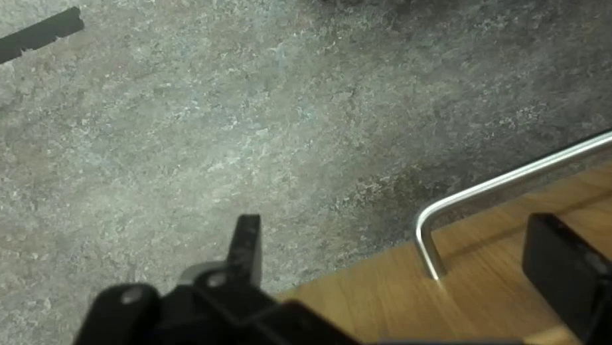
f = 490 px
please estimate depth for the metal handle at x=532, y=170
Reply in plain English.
From the viewpoint of this photo, the metal handle at x=532, y=170 is 0.209 m away.
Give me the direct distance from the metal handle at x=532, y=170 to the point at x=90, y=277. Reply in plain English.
As the crow flies, the metal handle at x=532, y=170 to the point at x=90, y=277 is 1.040 m.
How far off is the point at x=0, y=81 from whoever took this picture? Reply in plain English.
The camera sees the point at x=0, y=81 at a depth of 1.030 m.
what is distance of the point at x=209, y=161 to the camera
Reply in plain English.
Seen from the camera, the point at x=209, y=161 lies at a depth of 1.007 m.
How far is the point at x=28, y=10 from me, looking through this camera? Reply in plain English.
The depth of the point at x=28, y=10 is 1.007 m.
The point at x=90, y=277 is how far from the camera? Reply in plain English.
The z-distance from the camera to the point at x=90, y=277 is 1.052 m.
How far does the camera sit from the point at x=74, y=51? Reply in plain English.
By my estimate, the point at x=74, y=51 is 1.008 m from the camera.
